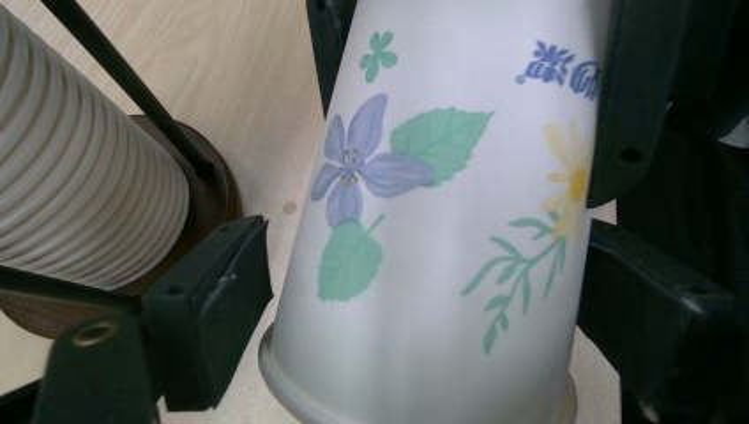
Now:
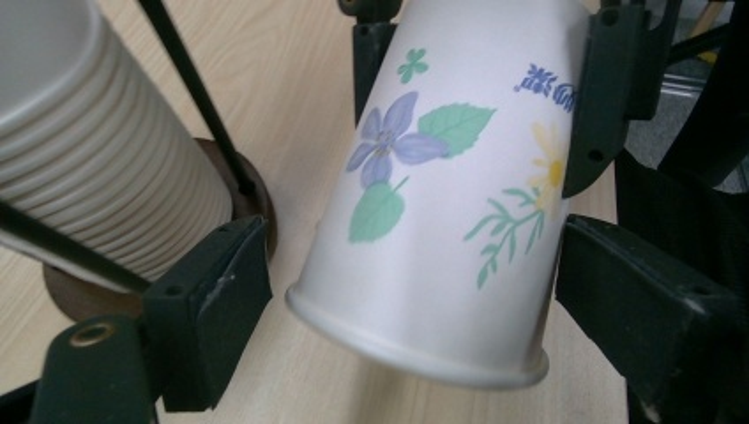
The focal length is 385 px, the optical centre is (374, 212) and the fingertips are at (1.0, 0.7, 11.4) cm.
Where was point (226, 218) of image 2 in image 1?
[183, 206]
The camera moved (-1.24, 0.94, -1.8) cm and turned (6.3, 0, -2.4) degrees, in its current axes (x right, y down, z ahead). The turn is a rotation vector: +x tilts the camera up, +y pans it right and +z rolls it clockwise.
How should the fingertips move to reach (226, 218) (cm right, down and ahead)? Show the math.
Match in image 1: (183, 206)
Lens distortion: small
Without the rotation = (183, 206) rotated by (-6.3, 0, 2.4) degrees = (182, 240)
Shift in x = 182 - 226 = -44 px
Pixels from centre = 182 - 374 = -192 px
Depth = (focal length * move right - pixels from centre * move ahead) / shift = (385 * (-1.24) - (-192) * (-1.8)) / (-44) = (-477.4 - 345.6) / (-44) = -823 / (-44) = 18.7 cm
Right of the camera = (x - centre x) * depth / focal length = (226 - 374) * 18.7 / 385 = -7.2 cm
Down from the camera = (y - centre y) * depth / focal length = (218 - 212) * 18.7 / 385 = 0.3 cm
From the fingertips = (right, down, depth) - fingertips = (-7.2, 0.3, 18.7) - (1.0, 0.7, 11.4) = (-8.2, -0.4, 7.3) cm
Between the fingers? no
